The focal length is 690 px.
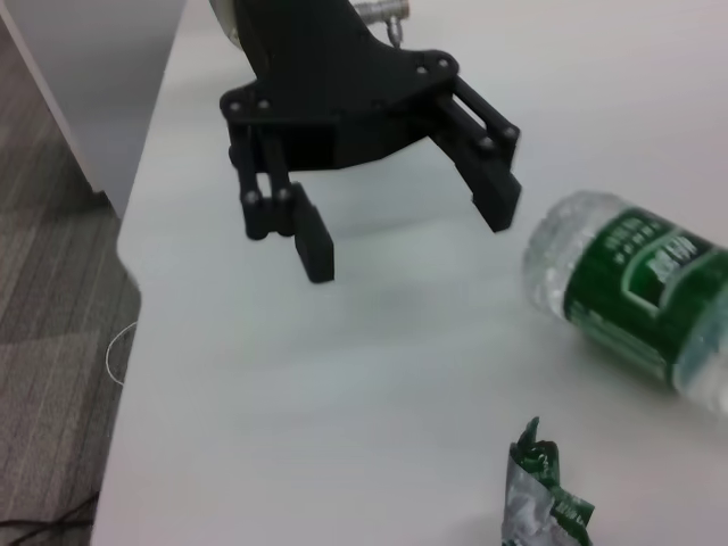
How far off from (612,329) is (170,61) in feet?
1.512

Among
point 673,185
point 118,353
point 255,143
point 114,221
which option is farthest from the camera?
point 114,221

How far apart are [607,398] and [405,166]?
0.203 metres

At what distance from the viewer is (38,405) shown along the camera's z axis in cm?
134.5

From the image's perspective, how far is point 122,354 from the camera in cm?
140.7

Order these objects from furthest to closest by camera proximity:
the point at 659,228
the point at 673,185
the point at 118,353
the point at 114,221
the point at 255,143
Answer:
the point at 114,221 > the point at 118,353 > the point at 673,185 > the point at 659,228 > the point at 255,143

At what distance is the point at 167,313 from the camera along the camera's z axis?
14.80 inches

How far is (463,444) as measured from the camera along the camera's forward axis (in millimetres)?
294

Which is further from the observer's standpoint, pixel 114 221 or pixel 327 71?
pixel 114 221

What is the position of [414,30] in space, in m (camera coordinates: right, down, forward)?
(0.035, -0.202, 0.571)

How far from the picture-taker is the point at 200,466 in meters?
0.305

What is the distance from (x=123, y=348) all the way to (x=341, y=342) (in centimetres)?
118.9

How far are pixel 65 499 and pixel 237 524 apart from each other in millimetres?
1050

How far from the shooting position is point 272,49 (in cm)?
26.0

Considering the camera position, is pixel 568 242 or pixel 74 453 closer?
pixel 568 242

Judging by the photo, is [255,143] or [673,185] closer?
[255,143]

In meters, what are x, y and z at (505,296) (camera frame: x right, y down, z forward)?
(0.068, 0.011, 0.349)

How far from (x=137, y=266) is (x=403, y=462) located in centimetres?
20.8

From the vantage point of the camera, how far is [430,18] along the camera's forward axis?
0.582 m

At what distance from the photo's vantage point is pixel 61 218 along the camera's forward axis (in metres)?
1.773

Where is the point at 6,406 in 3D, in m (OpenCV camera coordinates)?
(-0.712, 0.257, 1.355)

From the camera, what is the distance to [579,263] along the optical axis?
289mm

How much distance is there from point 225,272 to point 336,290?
0.225 ft
